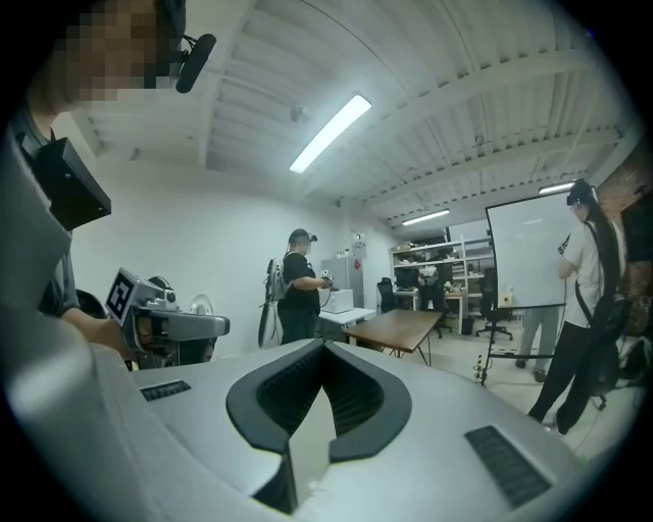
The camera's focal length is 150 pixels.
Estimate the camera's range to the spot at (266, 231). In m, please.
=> 2.488
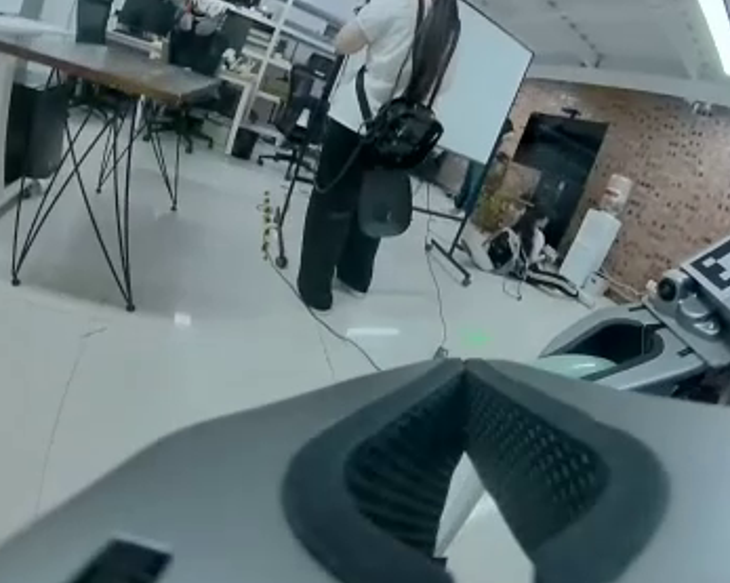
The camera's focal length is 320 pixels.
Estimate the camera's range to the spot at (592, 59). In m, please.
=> 3.000
